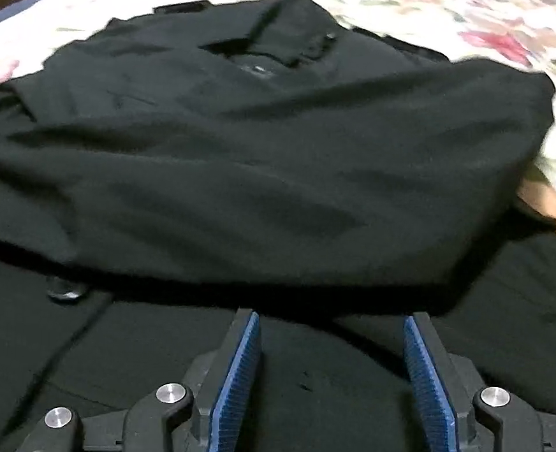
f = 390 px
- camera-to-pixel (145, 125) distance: 22 cm.
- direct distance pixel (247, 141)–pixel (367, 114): 7 cm.
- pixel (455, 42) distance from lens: 45 cm.
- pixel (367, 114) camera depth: 20 cm.
